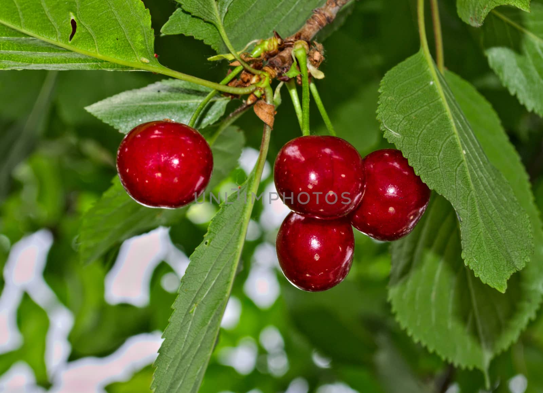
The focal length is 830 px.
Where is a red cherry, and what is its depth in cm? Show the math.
Location: (164, 164)
Edges: (116, 160), (212, 167)
Size in pixels = √((212 - 116)² + (167 - 160)²) = 96 px
True size ≈ 2.0 cm
Depth = focal length · true size / size in pixels = 830 · 2.0 / 96 = 17.3 cm
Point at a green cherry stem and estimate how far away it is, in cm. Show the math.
Location: (304, 73)
Edges: (301, 42), (306, 134)
Size in pixels = √((306 - 301)² + (134 - 42)²) = 92 px
True size ≈ 2.0 cm
Depth = focal length · true size / size in pixels = 830 · 2.0 / 92 = 18.0 cm
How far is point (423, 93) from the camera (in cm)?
18.6
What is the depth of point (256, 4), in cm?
19.7
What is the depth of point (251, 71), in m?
0.187
